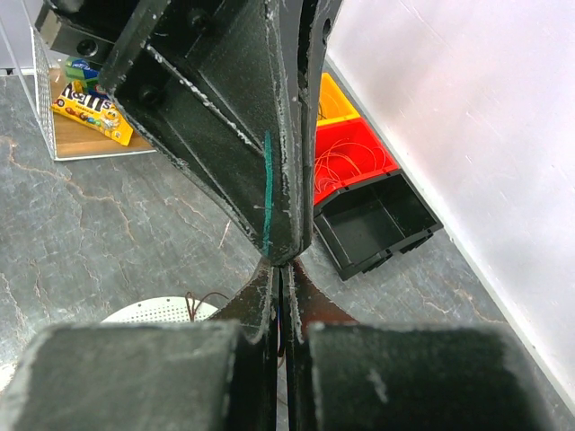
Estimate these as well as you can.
1. From the surface at (217, 187), how far is the surface at (237, 284), in inches? Answer in JSON.
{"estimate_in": 15.3}
2. Estimate the camera's range to the surface at (217, 187). Use inches. Answer in JSON.
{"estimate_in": 4.7}
3. Depth estimate for the surface at (407, 145), please. Use inches. Answer in JSON.
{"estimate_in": 28.9}
4. Is the gap between the camera and the surface at (542, 270) smaller than 15 in? Answer in JSON.
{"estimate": false}
5. How distant is the surface at (542, 270) from the surface at (405, 30), in inches? Answer in JSON.
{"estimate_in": 19.4}
6. Can you tell how far the surface at (503, 21) is from the camera, in inches? Answer in JSON.
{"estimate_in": 20.5}
7. Can you tell me which is farther away, the surface at (405, 30) or the surface at (237, 284)? Answer in JSON.
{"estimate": "surface at (405, 30)"}
